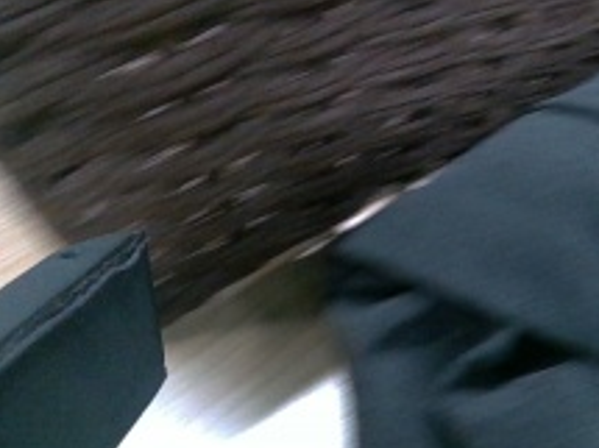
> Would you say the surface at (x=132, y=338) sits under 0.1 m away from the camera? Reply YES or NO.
YES
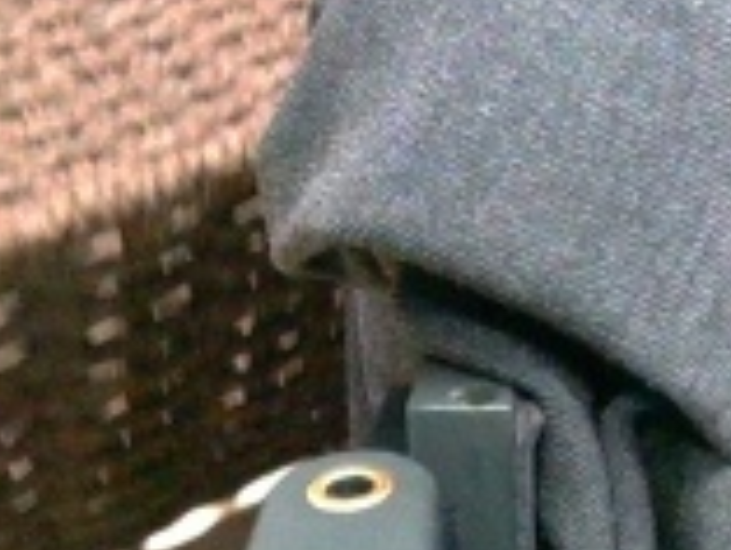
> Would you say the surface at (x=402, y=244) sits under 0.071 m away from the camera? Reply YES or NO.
NO
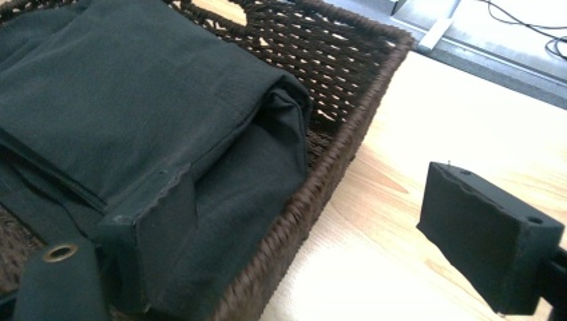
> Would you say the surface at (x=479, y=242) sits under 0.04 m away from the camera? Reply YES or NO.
NO
